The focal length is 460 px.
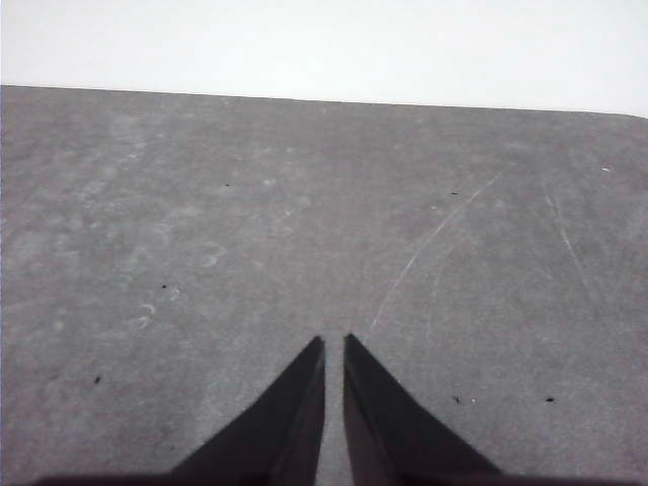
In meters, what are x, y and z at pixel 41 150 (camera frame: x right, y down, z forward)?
(-0.308, -0.097, 0.485)

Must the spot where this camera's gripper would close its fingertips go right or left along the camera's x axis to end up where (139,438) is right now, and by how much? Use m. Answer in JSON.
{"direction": "left", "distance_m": 0.095}

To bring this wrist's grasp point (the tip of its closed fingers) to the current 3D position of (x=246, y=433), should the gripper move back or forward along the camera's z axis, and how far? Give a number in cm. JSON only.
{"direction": "back", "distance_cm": 4.7}

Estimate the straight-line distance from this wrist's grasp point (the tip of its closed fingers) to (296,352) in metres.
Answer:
0.16

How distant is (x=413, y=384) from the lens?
0.26m

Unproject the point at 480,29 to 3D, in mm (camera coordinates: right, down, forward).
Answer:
(206, -295, 638)

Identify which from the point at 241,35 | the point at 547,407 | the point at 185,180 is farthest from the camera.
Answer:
the point at 241,35

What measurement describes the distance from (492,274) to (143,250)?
26.9cm

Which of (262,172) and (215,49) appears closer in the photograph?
(262,172)

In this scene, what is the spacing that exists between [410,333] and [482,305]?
64mm

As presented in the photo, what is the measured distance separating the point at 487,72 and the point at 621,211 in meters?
0.31

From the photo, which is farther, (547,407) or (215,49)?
(215,49)

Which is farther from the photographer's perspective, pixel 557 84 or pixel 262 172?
pixel 557 84

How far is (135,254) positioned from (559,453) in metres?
0.30

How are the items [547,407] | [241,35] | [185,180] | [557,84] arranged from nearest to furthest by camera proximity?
[547,407] < [185,180] < [241,35] < [557,84]

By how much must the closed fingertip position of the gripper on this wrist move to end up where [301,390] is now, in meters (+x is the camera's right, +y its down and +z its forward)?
(-0.007, 0.000, -0.032)

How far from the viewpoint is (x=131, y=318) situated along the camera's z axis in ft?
0.95

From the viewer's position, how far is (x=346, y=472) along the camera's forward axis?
216 millimetres

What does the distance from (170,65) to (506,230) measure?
51.4 centimetres

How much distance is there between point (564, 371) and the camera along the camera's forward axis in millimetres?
278

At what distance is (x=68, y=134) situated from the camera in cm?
52.4

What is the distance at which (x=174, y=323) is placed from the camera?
289 mm

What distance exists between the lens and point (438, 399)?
0.26m

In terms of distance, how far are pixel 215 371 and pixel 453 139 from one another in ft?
1.47

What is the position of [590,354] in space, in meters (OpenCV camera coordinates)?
(0.164, 0.072, 0.290)

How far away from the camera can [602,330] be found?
1.017ft

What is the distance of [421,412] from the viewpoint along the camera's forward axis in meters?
0.08
